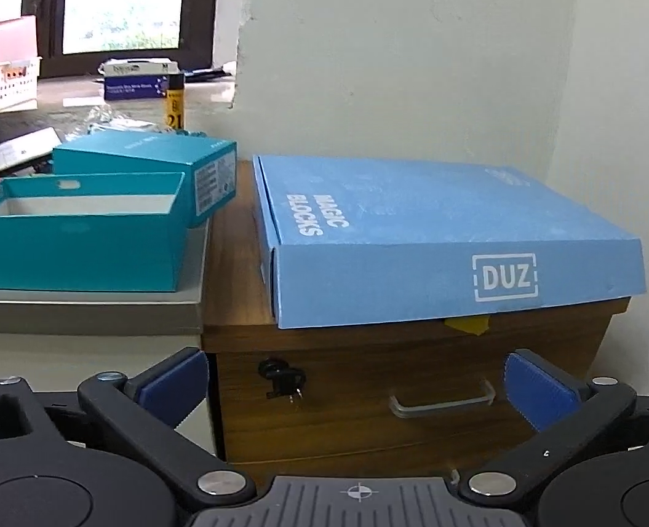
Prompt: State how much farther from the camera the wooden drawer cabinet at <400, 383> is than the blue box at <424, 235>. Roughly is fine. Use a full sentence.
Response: Relative to the blue box at <424, 235>, the wooden drawer cabinet at <400, 383> is further back by 62 millimetres.

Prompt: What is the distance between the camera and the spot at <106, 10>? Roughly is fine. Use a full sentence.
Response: In camera coordinates, the spot at <106, 10> has a depth of 1296 millimetres.

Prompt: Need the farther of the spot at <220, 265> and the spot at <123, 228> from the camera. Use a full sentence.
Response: Depth comparison of the spot at <220, 265> and the spot at <123, 228>: the farther is the spot at <220, 265>.

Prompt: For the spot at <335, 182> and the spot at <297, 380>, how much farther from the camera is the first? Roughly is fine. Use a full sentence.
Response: The range offset of the spot at <335, 182> beyond the spot at <297, 380> is 80 millimetres.

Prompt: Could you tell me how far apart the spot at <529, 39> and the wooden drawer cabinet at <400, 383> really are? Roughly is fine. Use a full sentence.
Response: The real-world distance between the spot at <529, 39> and the wooden drawer cabinet at <400, 383> is approximately 637 millimetres.

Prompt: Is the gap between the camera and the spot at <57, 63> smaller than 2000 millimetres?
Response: Yes

